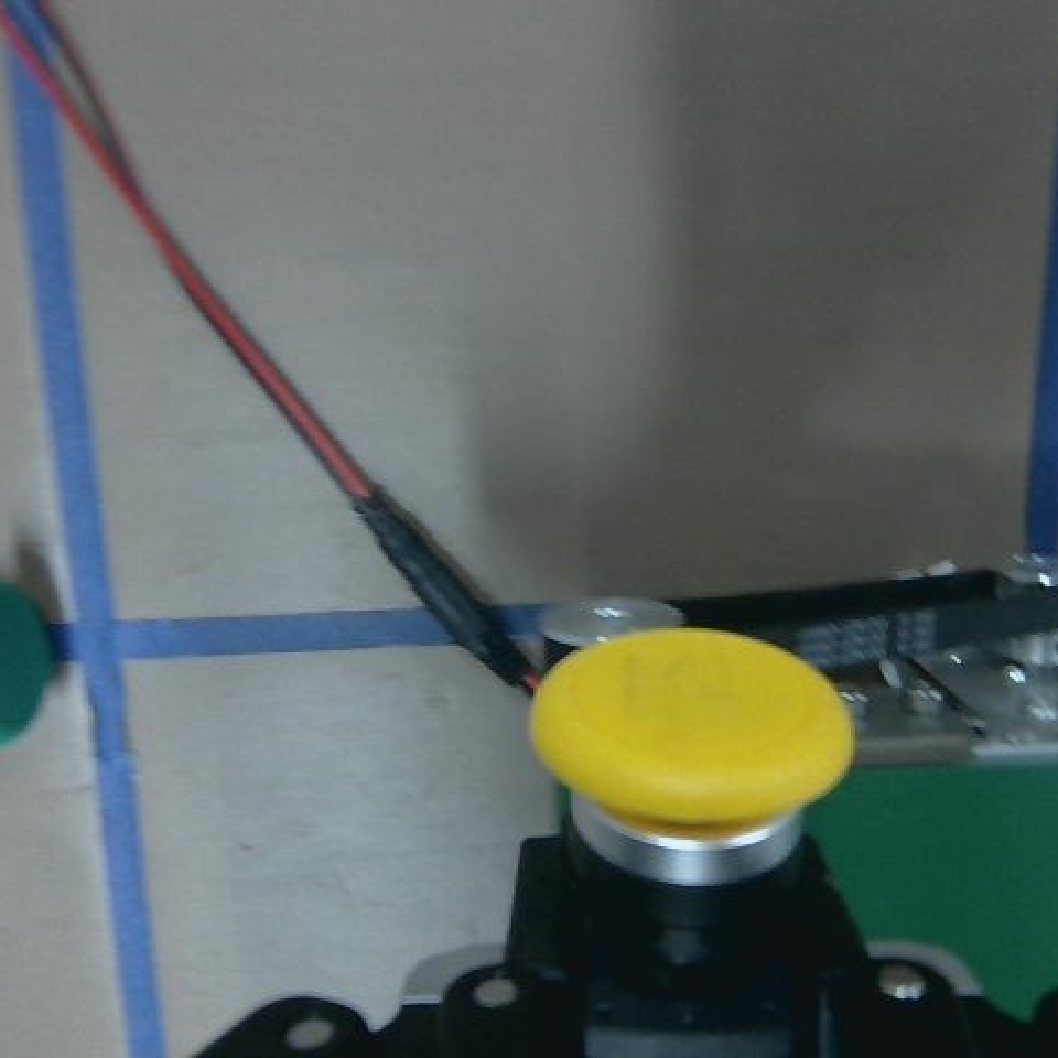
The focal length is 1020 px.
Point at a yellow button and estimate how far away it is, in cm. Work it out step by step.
Pixel: (691, 728)
Opposite edges: (530, 731), (854, 731)
Size in pixels = 854 - 530 = 324 px
Real size ≈ 4.4 cm
Distance from the camera = focal length * real size / size in pixels = 1020 * 4.4 / 324 = 13.9 cm
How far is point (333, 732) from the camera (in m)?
0.262
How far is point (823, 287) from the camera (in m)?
0.247
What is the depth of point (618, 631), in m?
0.193
